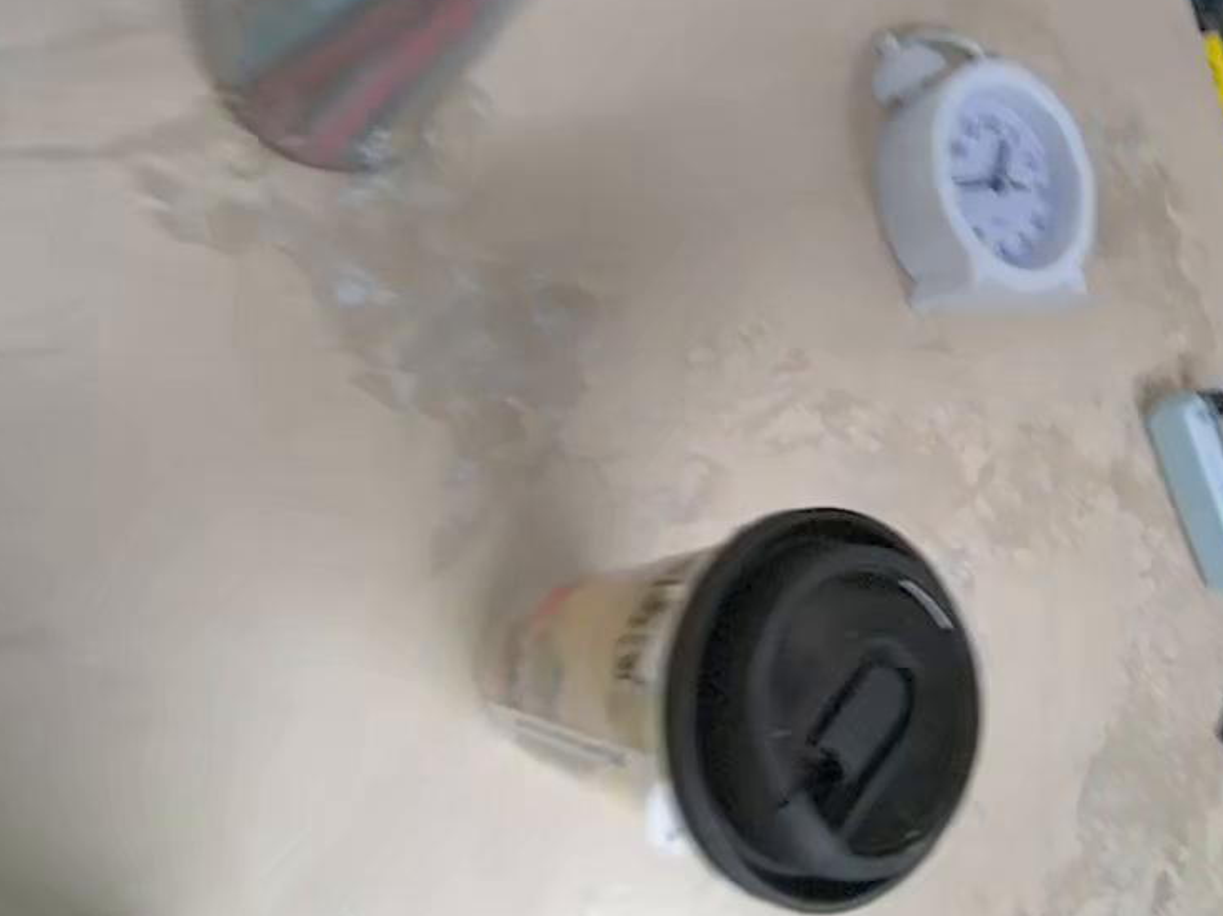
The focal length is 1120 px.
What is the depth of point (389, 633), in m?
0.378
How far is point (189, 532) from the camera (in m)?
0.352
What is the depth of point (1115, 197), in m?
0.601
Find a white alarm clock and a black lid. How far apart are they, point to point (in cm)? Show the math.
White alarm clock: at (985, 160), depth ~ 52.4 cm
Black lid: at (818, 660), depth ~ 24.7 cm
Offset in the image plane ~ 18.9 cm
Depth offset = 52.4 - 24.7 = 27.7 cm
Distance = sqrt(offset in the image plane**2 + depth offset**2) = sqrt(18.9**2 + 27.7**2) = 33.5 cm
